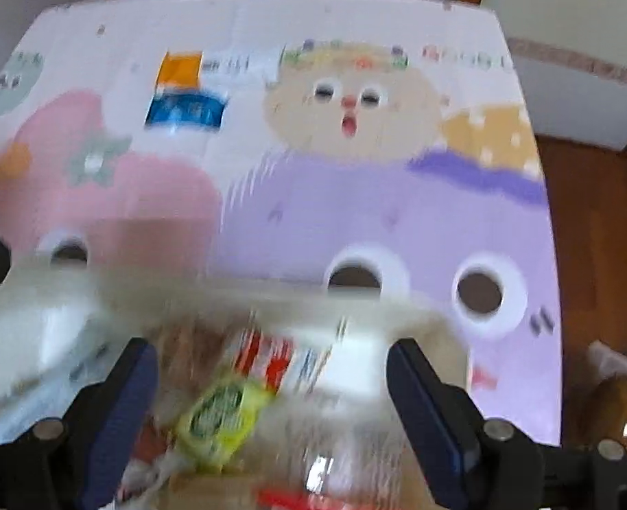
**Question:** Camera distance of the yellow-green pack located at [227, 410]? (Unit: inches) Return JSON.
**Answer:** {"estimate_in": 9.7}

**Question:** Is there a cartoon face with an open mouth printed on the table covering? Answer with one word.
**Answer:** Yes

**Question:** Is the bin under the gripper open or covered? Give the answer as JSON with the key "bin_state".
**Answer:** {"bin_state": "open"}

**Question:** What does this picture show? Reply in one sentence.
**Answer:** A gripper is held over a pale bin of wrapped packets, beside a table covering printed with colourful cartoon characters on which a small orange, white and blue packet lies.

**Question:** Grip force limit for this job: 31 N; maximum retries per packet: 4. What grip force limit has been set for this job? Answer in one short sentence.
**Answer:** The grip force limit is 31 N.

